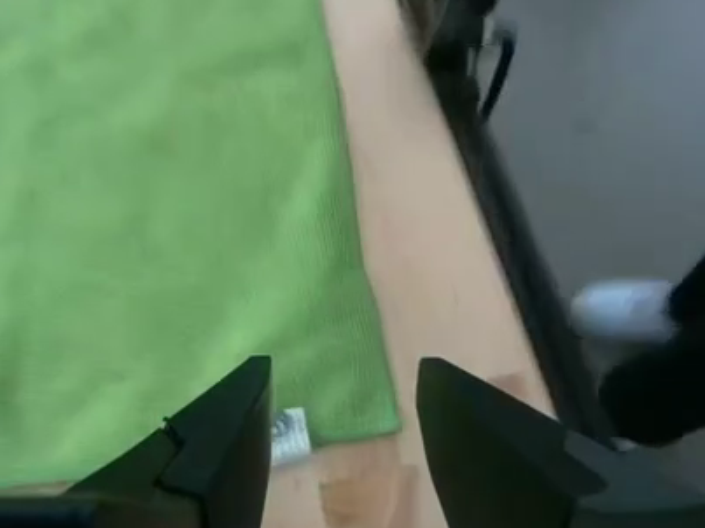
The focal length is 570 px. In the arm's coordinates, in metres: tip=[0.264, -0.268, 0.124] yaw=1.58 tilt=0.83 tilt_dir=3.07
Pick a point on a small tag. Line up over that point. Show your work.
Small tag: at (289, 434)
Spot straight below the gripper: (295, 474)
Error right in the picture ≈ -0.002 m
Error up in the picture ≈ 0.015 m
Picture right, in the arm's axes = (cos(yaw), sin(yaw)) = (cos(1.58), sin(1.58)) = (-0.009, 1.000)
Picture up, in the arm's axes = (-sin(yaw), cos(yaw)) = (-1.000, -0.009)
Move = error right × picture right + error up × picture up = -0.002 × (-0.009, 1.000) + 0.015 × (-1.000, -0.009) = (-0.015, -0.002) m
New position = tip + move = (0.264, -0.268) + (-0.015, -0.002) = (0.249, -0.270) m
Length of the move = √((-0.015)² + (-0.002)²) = 0.015 m
Lined up before moving (within 0.02 m)? 0.015 < 0.02, so yes
